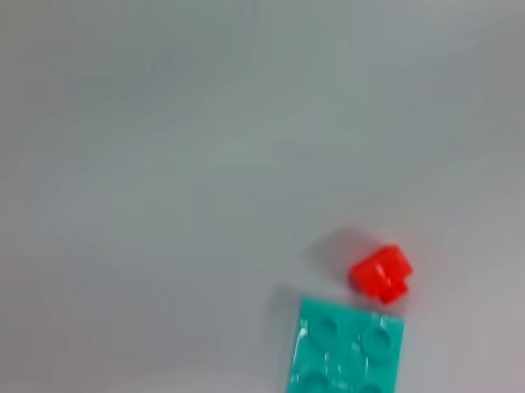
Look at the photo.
Teleop here, how wide is the red block near column 380, row 271 so I can set the jaws?

1.7 centimeters

How far away does the teal block near column 348, row 369 sit from the point where this was shot?

21.5 centimeters

